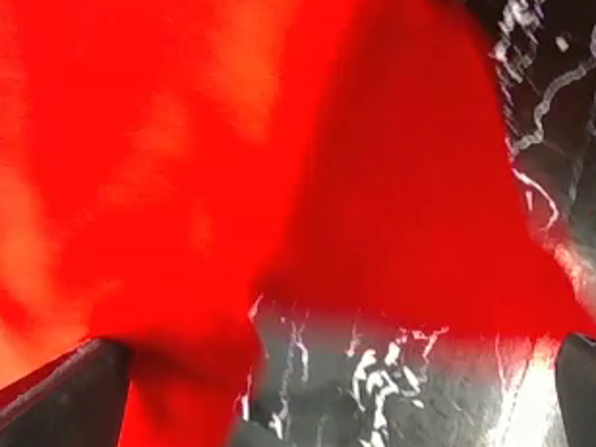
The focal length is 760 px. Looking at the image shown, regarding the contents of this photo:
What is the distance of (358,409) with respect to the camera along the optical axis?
1.599 ft

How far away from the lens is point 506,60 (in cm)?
43.6

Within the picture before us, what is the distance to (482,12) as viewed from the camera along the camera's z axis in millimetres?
447

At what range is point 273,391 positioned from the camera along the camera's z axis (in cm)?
53.4

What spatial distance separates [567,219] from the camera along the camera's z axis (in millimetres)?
407

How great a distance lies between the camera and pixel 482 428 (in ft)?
1.413

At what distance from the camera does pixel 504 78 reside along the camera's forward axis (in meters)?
0.436

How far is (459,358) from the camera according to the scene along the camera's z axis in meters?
0.443
